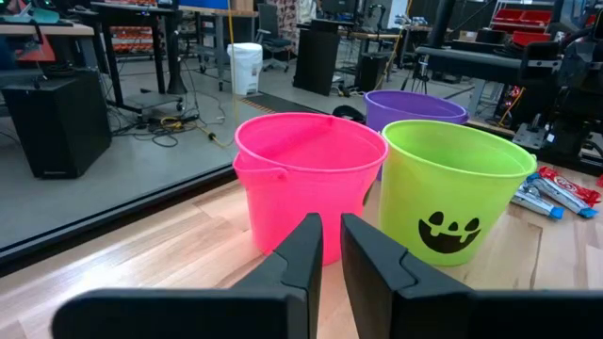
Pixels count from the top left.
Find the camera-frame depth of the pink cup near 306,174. 23 cm
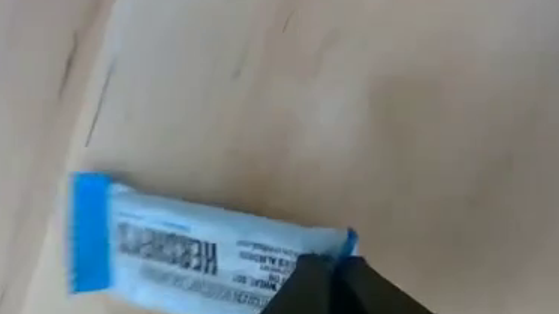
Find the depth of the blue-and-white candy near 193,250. 12 cm
